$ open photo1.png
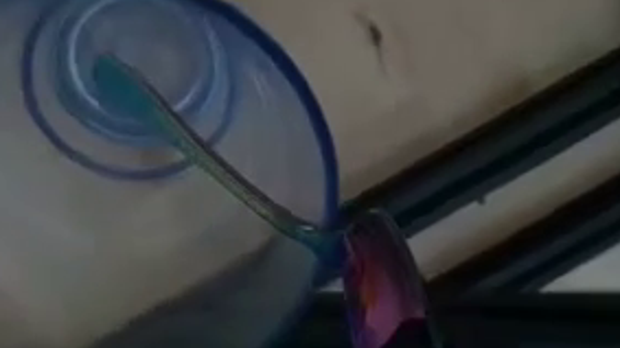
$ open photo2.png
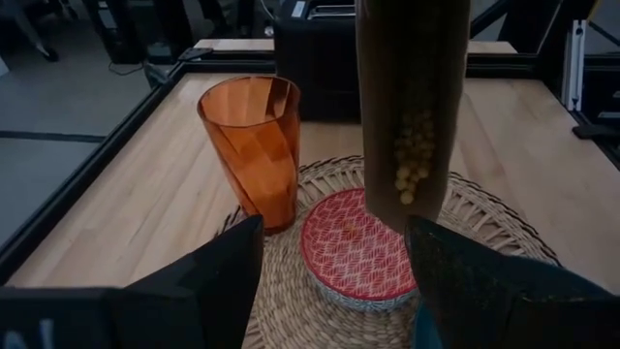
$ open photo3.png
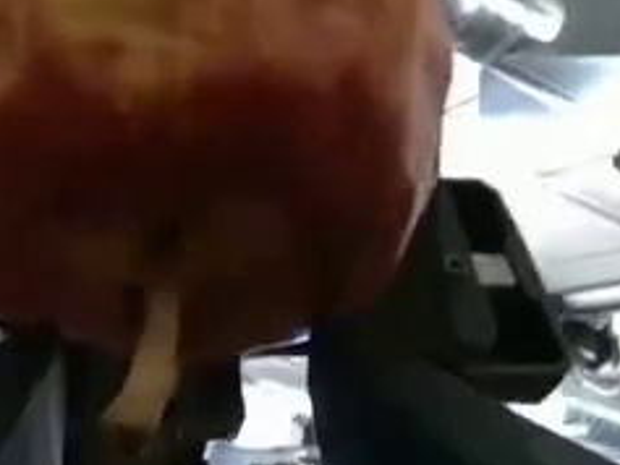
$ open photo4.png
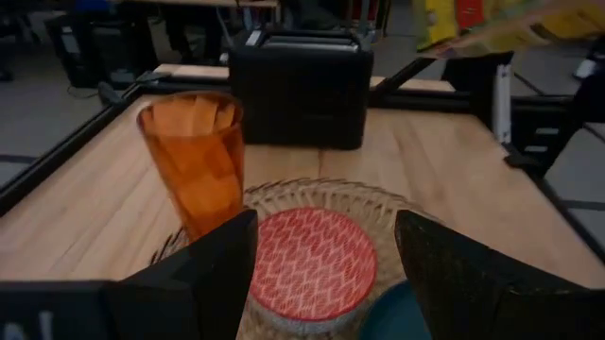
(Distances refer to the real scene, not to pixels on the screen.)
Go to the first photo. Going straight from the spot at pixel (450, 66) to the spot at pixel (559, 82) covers 4.8 cm.
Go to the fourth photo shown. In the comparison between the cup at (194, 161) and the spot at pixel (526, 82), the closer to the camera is the cup at (194, 161).
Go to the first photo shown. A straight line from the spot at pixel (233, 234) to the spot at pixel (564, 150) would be 13.9 cm long.
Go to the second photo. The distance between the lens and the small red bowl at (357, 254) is 27.9 cm.
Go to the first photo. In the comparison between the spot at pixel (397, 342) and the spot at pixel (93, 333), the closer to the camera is the spot at pixel (397, 342).
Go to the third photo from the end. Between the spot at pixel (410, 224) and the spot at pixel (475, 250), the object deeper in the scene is the spot at pixel (410, 224).
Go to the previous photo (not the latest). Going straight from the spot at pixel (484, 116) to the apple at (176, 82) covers 281.6 cm.
